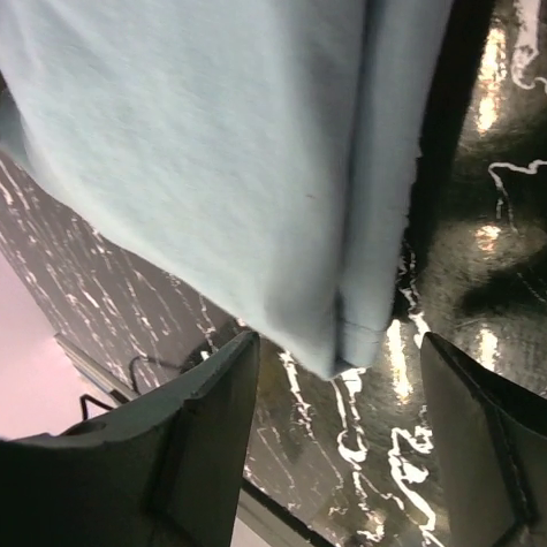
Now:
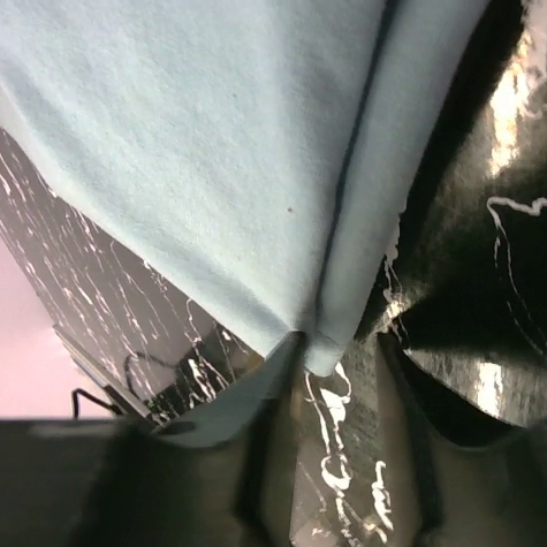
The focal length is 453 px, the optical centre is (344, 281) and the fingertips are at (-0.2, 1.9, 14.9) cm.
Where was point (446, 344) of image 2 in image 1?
[457, 304]
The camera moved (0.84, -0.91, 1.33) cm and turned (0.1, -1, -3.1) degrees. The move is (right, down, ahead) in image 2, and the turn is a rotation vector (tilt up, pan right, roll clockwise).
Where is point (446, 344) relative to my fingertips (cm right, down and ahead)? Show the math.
Same point in image 1: (457, 304)
Lens distortion: small
With the camera's turn undone = (457, 304) rotated by (-0.1, 1, 3.1) degrees = (464, 311)
Parallax in y = 311 − 344 = -33 px
Pixels from centre = 311 − 281 = 30 px
Depth = (focal length × move down − pixels from centre × move ahead) / parallax = (453 × (-0.91) − 30 × 1.33) / (-33) = (-412.23 − 39.9) / (-33) = -452.13 / (-33) = 13.7 cm
Right of the camera = (x − centre x) × depth / focal length = (446 − 344) × 13.7 / 453 = 3.1 cm
Down from the camera = (y − centre y) × depth / focal length = (344 − 281) × 13.7 / 453 = 1.9 cm
From the fingertips = (right, down, depth) − fingertips = (3.1, 1.9, 13.7) − (-0.2, 1.9, 14.9) = (3.3, 0.0, -1.2) cm
Between the fingers? maybe
